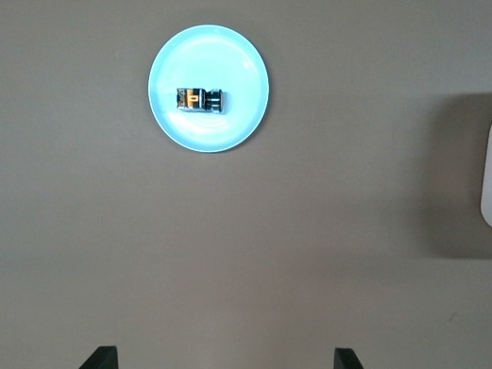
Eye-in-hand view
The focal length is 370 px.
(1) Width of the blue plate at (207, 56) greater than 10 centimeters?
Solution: yes
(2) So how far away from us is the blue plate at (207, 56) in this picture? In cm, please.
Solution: about 56 centimeters
